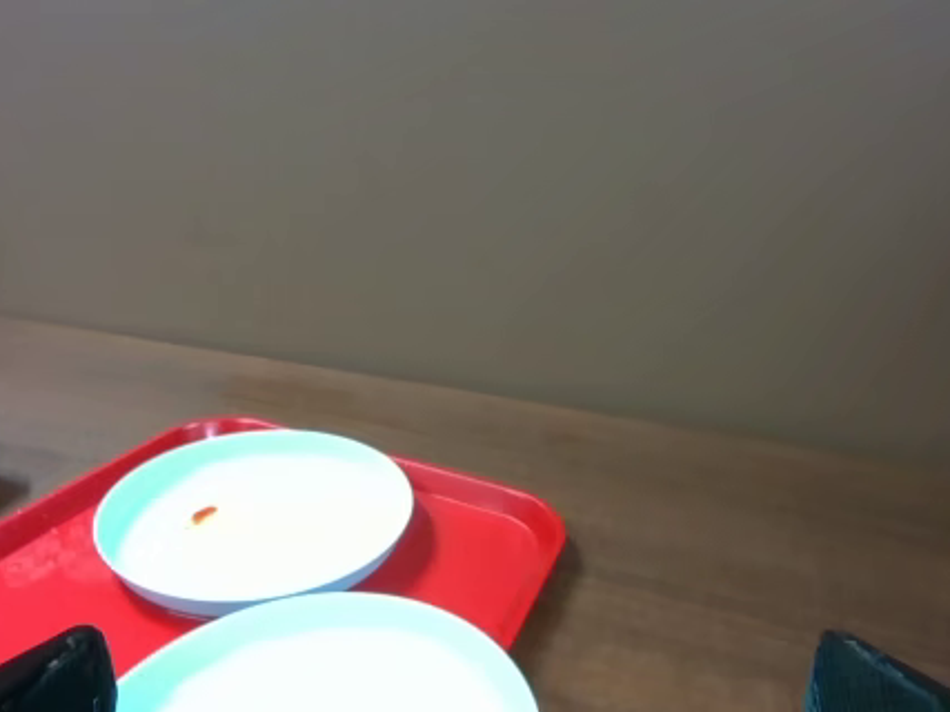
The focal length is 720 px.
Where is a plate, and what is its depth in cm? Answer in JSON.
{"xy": [261, 515], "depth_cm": 44.8}
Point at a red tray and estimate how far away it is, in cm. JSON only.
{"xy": [18, 581], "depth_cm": 38.6}
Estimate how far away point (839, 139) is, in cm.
51.0
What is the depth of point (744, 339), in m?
0.58
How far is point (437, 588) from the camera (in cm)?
39.7
